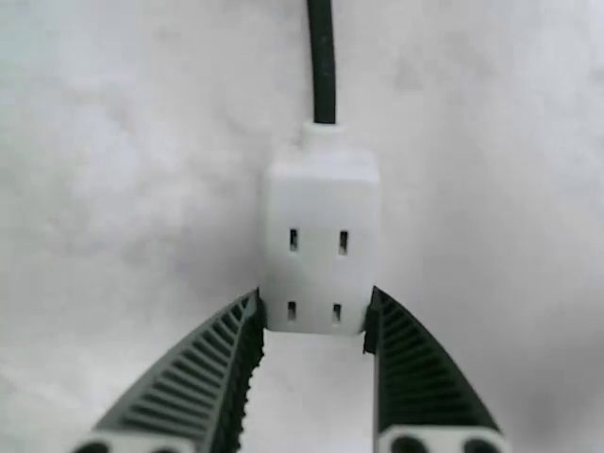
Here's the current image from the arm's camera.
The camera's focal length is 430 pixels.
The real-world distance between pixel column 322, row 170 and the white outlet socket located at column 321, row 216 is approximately 1.1 cm.
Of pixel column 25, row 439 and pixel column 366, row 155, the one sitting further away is pixel column 25, row 439.
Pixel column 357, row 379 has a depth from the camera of 16.0 cm.
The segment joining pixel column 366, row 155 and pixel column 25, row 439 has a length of 18.1 cm.
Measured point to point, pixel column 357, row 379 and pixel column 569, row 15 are 12.9 cm apart.
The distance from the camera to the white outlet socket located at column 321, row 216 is 10.3 cm.
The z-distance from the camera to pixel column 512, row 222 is 11.8 cm.
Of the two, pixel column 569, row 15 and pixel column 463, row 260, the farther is pixel column 463, row 260.
